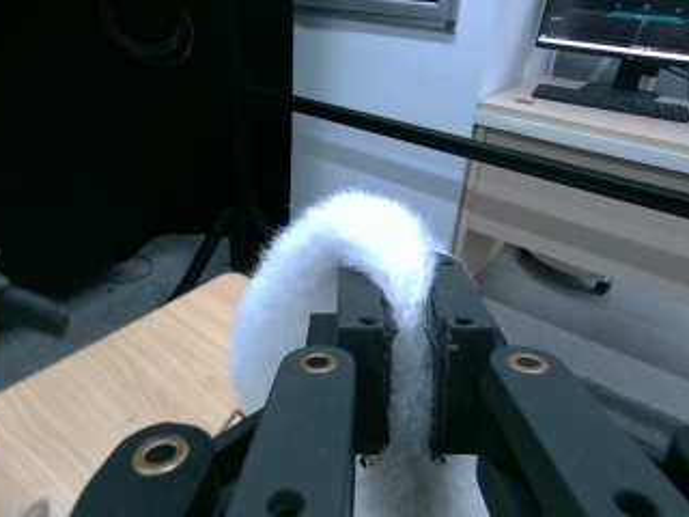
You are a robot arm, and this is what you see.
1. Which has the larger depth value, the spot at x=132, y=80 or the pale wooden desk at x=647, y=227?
The spot at x=132, y=80.
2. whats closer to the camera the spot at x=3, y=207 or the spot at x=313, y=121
The spot at x=3, y=207.
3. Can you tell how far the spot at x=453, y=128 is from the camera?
About 1.35 m.
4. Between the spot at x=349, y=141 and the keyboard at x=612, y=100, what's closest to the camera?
The keyboard at x=612, y=100.
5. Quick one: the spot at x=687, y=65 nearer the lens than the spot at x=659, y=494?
No.
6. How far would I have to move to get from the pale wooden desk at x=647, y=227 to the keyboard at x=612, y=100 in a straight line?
About 0.39 m.
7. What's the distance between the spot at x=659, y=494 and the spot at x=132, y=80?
About 1.63 m.
